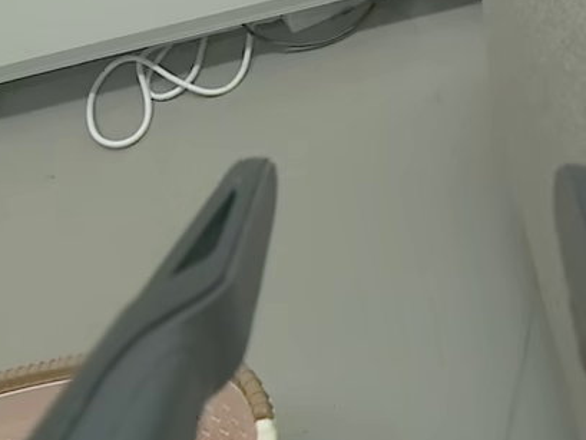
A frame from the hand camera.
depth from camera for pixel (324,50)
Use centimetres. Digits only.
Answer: 80.7
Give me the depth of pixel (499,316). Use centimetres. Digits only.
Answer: 53.1
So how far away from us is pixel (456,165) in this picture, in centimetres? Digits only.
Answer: 63.7
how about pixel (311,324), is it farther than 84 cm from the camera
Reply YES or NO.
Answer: NO
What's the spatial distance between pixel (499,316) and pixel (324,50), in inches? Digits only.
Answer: 16.0
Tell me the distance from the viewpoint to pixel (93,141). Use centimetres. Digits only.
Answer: 81.6
